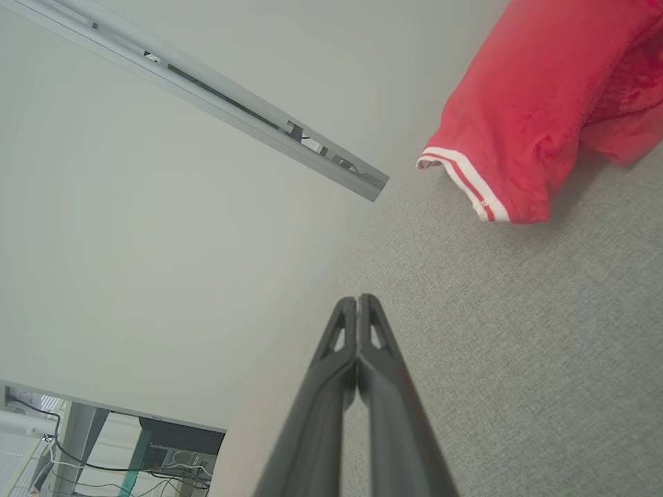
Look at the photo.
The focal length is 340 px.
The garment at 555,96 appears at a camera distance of 18.8 cm.
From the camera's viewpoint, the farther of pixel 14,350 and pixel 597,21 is pixel 14,350.
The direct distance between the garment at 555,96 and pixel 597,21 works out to 4.7 cm.
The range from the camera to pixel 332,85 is 70.4 cm.
